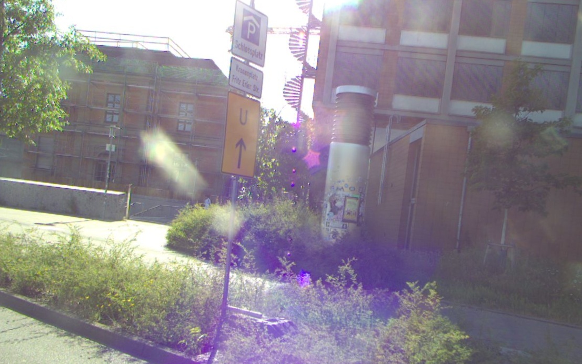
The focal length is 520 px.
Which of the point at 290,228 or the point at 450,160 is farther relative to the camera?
the point at 450,160

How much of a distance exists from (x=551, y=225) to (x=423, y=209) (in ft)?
13.8

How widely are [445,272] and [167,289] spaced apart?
9542 mm

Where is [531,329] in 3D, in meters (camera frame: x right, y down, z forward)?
(3.92, 2.31, 8.32)

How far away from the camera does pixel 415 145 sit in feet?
68.6

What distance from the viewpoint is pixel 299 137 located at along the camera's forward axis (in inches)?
1003

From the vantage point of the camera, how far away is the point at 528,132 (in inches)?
480

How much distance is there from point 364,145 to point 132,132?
116ft

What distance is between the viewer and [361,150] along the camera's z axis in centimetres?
1181

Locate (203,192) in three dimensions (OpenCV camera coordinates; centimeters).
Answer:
(-738, 92, 4365)

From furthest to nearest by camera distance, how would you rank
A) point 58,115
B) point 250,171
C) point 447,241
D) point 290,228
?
1. point 447,241
2. point 290,228
3. point 58,115
4. point 250,171

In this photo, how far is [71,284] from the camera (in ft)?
21.8

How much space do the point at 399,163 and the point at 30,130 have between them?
15936 millimetres

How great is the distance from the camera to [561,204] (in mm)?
17517

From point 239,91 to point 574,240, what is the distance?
15447mm

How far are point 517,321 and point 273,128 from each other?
12.1m

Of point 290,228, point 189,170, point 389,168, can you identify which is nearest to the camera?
point 290,228

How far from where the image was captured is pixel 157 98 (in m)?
44.7

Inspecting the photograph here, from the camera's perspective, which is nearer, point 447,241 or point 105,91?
point 447,241

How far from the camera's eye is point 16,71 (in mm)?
9194

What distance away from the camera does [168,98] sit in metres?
44.6

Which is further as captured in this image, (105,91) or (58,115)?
(105,91)

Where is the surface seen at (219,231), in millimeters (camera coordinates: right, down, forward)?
(-1860, 1258, 13430)
